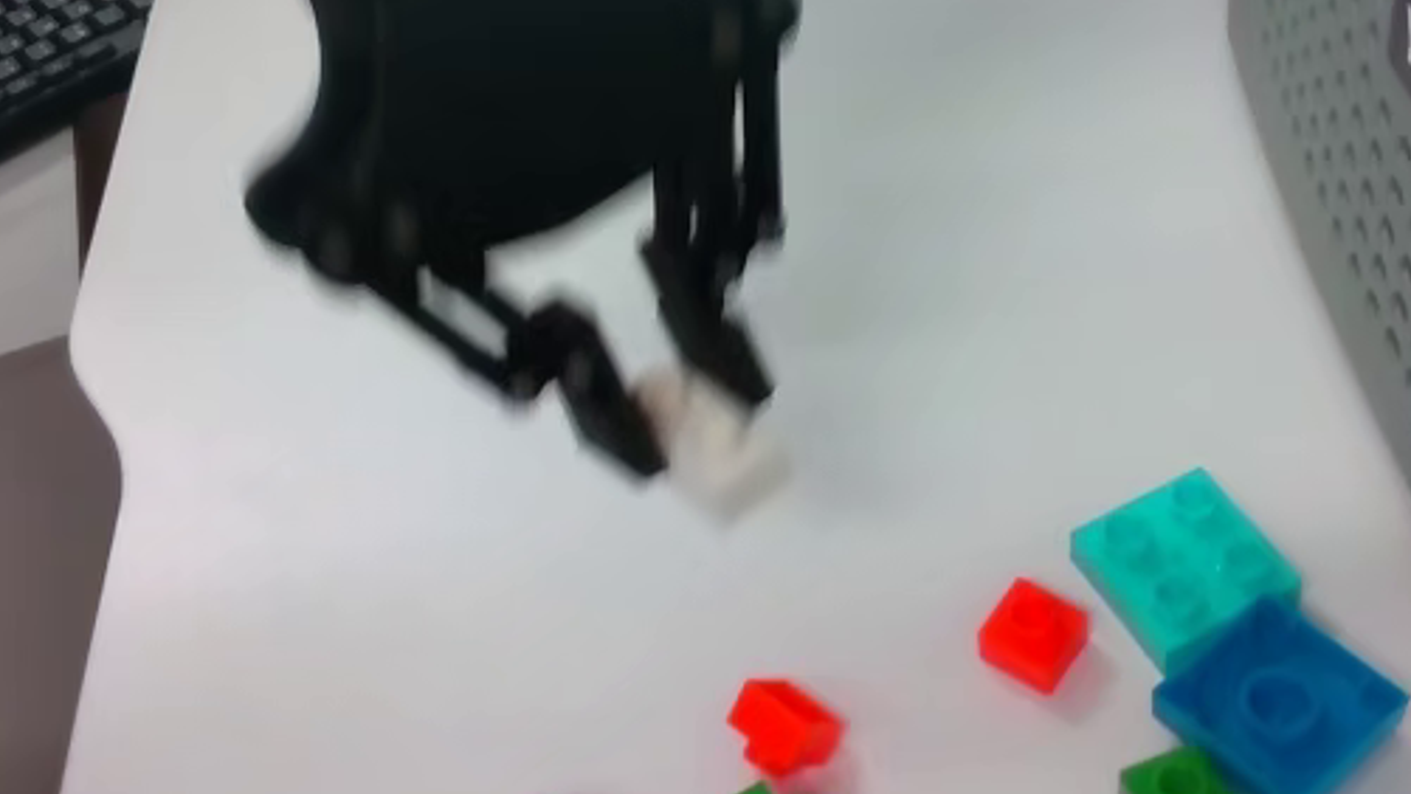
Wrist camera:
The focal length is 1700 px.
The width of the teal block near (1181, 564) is 3.2 centimeters.
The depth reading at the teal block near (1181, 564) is 32.6 centimeters.
